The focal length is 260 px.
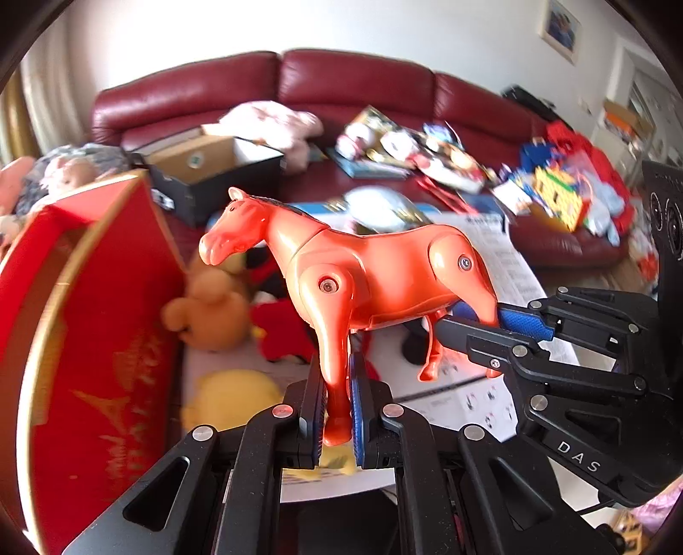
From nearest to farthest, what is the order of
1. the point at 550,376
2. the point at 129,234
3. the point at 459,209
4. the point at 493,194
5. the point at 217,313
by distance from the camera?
the point at 550,376 → the point at 129,234 → the point at 217,313 → the point at 459,209 → the point at 493,194

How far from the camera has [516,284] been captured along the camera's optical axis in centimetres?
51.4

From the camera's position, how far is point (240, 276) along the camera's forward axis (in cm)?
30.9

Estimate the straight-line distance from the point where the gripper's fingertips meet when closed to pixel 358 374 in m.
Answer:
0.034

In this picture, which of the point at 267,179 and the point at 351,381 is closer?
the point at 351,381

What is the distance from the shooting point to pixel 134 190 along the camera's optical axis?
0.214 meters

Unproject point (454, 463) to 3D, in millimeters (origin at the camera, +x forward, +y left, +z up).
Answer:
(61, -34, -51)

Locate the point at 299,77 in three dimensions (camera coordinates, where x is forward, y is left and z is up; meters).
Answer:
(0.787, 0.163, 0.859)

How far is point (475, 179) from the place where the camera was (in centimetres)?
83.1

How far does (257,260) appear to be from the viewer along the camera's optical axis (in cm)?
31.2

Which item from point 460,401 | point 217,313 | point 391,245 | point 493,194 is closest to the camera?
point 391,245

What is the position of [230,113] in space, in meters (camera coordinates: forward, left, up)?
(0.688, 0.374, 0.606)

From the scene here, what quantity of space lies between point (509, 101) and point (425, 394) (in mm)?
1525

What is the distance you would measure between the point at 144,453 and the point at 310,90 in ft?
3.909

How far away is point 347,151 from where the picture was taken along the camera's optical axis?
2.637 ft

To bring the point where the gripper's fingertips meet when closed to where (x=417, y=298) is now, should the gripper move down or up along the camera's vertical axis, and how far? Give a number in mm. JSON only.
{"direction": "up", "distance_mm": 32}

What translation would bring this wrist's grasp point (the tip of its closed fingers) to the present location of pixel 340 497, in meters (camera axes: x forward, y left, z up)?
(0.116, 0.000, -0.213)

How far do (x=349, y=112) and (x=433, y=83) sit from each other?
0.447 m

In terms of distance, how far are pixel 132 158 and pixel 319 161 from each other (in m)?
0.630

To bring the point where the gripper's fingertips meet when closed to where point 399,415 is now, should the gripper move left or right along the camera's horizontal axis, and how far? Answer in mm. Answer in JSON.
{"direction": "right", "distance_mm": 19}

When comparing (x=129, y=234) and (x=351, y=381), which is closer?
(x=351, y=381)

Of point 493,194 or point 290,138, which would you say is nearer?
point 290,138

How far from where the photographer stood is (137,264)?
24.0cm

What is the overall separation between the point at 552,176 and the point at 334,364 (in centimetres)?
151.5

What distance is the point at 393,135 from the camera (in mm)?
799

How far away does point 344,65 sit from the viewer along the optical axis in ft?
2.544

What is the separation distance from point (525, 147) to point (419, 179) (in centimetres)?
83.7
